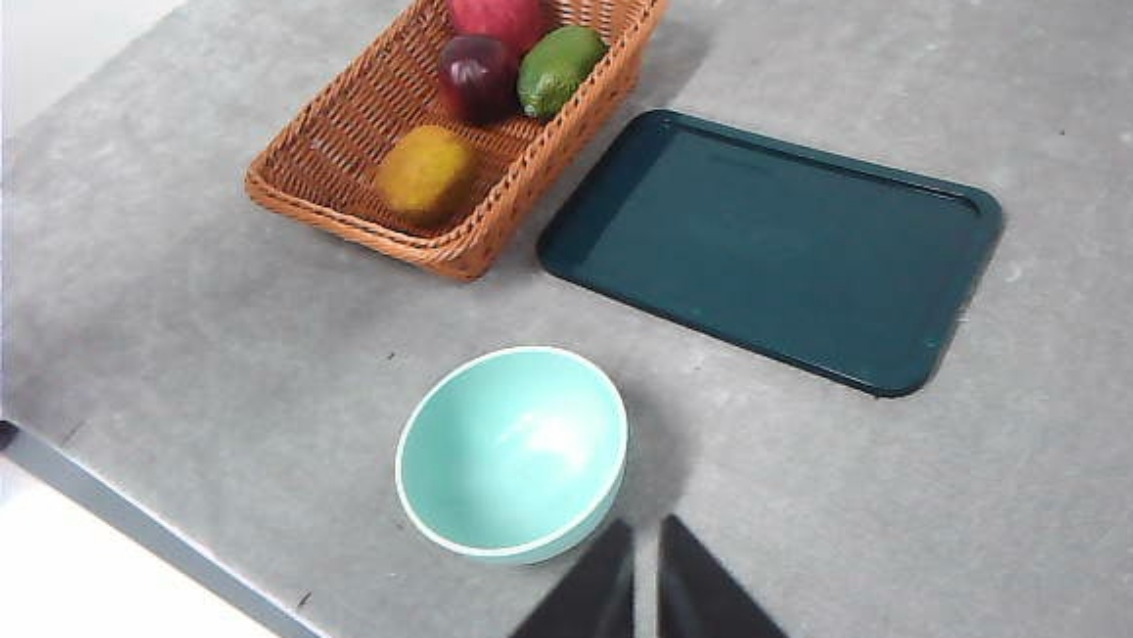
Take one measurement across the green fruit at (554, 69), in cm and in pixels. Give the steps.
Real size ≈ 7.4 cm
Edges: (520, 104), (594, 31)
Size in the image = √((594 − 520)² + (104 − 31)²) = 104 px
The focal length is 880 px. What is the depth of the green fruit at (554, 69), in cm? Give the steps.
Depth = focal length × real size ÷ size in the image = 880 × 7.4 ÷ 104 = 62.6 cm
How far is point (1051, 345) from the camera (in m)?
0.489
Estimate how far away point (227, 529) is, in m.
0.503
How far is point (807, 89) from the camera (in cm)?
64.6
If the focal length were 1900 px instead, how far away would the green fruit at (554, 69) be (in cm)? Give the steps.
Depth = focal length × real size ÷ size in the image = 1900 × 7.4 ÷ 104 = 135.2 cm
